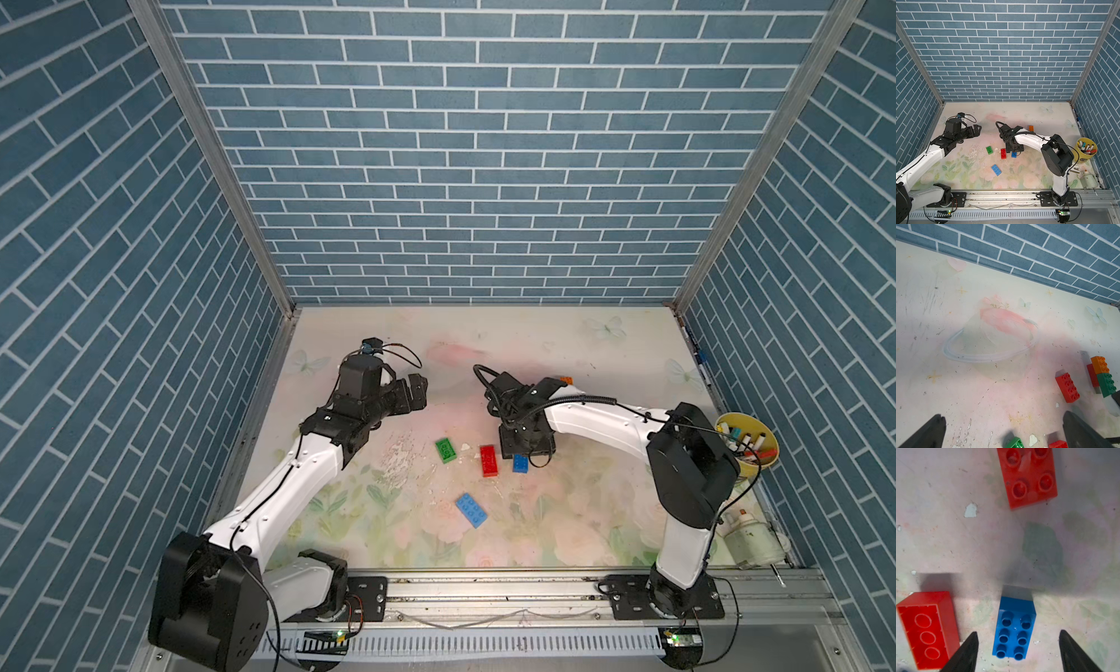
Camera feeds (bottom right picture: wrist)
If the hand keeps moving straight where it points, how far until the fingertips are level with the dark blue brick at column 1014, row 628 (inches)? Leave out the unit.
0.5
